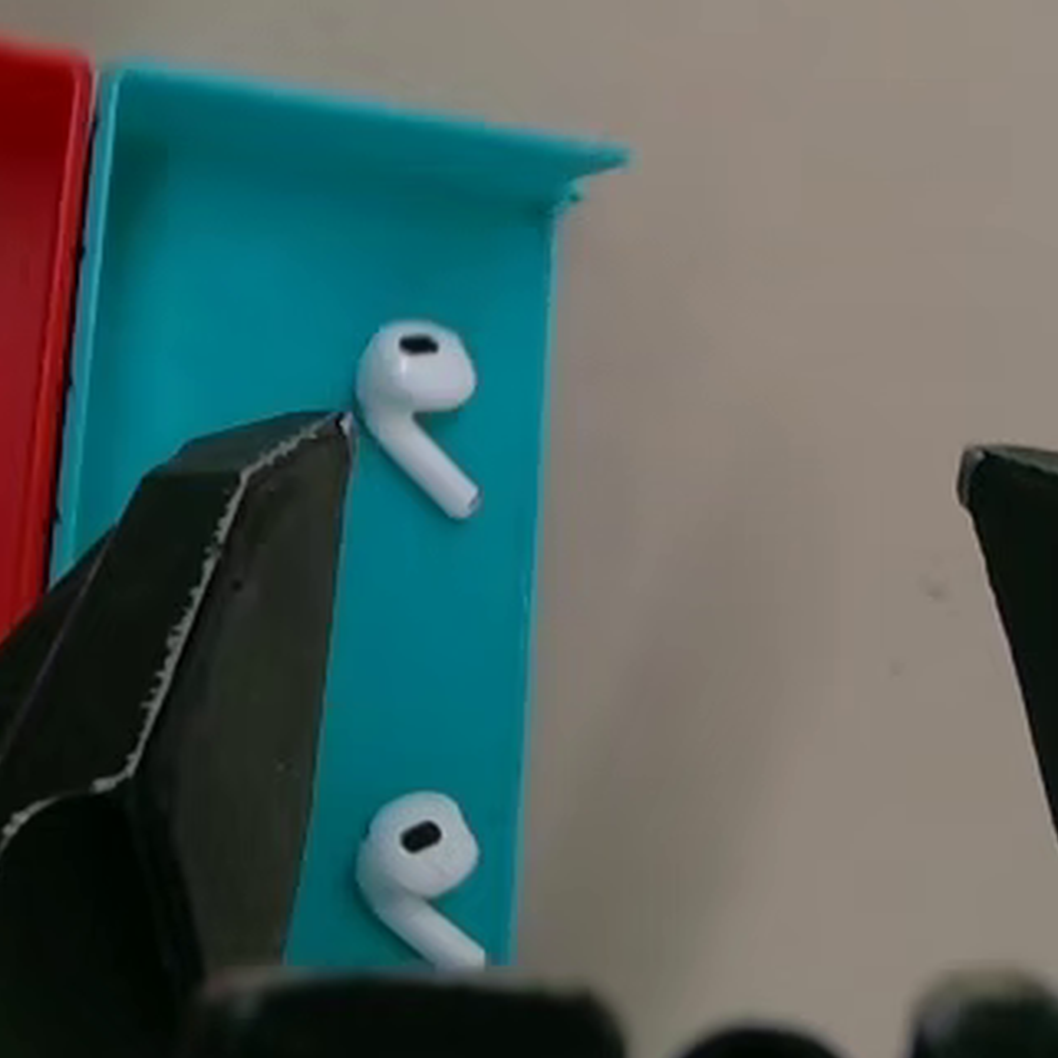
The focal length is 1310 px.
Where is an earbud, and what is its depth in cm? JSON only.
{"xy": [416, 855], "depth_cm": 18.0}
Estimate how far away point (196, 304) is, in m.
0.183
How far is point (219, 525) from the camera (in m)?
0.074
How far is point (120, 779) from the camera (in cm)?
6.0
